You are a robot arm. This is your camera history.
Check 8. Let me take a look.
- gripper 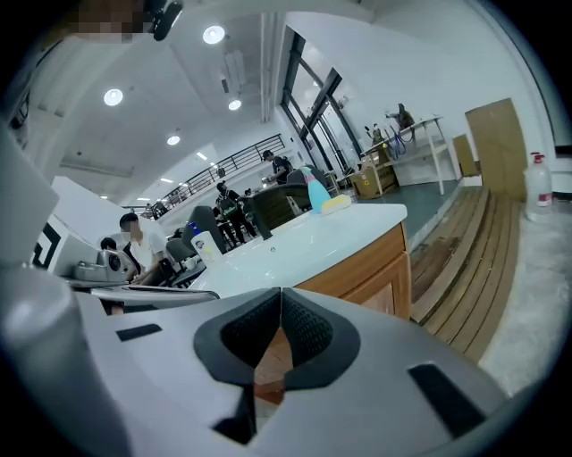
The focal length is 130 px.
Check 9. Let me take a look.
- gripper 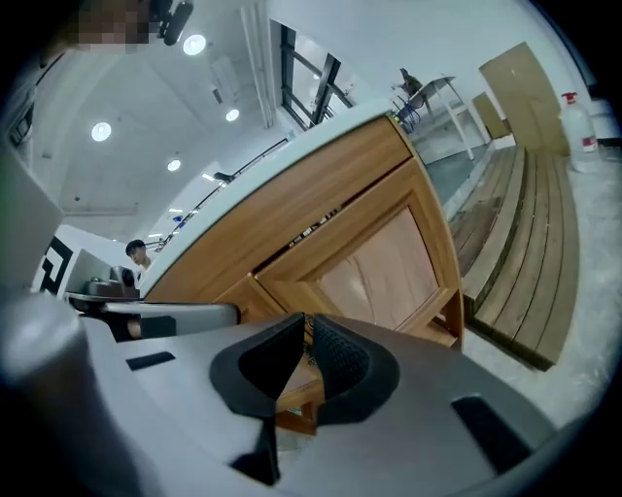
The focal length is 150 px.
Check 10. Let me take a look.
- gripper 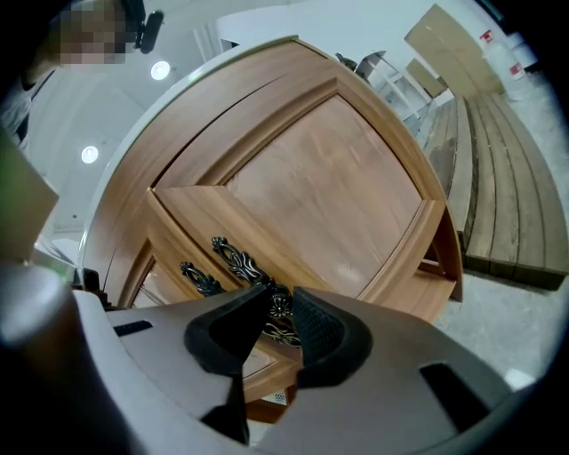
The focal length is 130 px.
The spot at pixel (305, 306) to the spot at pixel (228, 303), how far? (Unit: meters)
0.05 m
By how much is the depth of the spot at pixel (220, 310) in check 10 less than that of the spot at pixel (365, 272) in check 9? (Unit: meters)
0.13 m
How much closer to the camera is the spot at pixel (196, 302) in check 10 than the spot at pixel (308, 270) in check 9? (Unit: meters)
0.11 m
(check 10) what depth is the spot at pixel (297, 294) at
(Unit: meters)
0.09 m
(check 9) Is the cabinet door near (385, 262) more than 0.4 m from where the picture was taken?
No
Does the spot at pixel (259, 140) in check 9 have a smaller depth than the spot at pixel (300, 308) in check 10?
No
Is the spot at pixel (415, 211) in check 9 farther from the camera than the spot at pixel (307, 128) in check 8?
No
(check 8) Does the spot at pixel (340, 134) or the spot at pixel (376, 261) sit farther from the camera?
The spot at pixel (340, 134)
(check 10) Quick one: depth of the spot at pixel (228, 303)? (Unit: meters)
0.07 m
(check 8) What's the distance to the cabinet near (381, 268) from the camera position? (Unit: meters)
0.23 m
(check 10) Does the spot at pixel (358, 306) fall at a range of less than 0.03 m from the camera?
No
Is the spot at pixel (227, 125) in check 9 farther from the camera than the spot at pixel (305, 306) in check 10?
Yes
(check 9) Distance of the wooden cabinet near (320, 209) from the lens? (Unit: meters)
0.17 m
